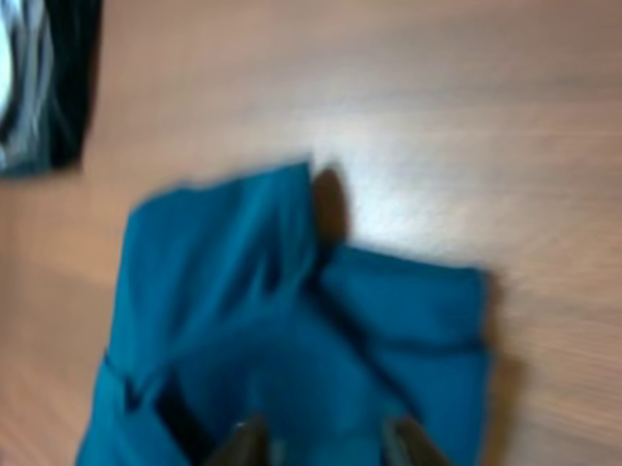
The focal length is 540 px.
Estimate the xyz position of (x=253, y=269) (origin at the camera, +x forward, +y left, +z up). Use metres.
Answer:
(0.323, 0.034, -0.022)

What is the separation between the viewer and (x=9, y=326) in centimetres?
65.9

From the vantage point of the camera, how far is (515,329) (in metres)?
0.258

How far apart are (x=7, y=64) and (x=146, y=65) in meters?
0.186

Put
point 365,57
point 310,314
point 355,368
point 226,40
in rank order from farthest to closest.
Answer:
point 226,40 > point 365,57 > point 310,314 > point 355,368

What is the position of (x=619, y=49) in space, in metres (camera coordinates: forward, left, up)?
(0.239, -0.141, 0.084)

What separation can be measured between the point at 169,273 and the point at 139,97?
0.792 feet

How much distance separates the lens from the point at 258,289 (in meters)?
0.320

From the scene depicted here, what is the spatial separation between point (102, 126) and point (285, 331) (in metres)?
0.354

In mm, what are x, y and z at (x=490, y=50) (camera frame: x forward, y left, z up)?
(282, -95, 96)

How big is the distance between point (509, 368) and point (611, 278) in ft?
0.209

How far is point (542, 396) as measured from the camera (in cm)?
24.6

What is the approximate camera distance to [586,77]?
24.8 cm

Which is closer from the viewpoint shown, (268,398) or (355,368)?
(355,368)

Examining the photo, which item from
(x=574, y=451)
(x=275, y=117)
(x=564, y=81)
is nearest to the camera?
(x=574, y=451)

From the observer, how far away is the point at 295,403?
303 millimetres

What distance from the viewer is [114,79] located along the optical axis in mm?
552

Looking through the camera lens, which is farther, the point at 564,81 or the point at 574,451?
the point at 564,81

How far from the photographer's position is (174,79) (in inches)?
18.89

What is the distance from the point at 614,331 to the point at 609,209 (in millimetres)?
54

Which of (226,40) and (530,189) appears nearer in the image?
(530,189)

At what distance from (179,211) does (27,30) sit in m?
0.366

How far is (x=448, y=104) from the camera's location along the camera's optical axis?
0.969 ft
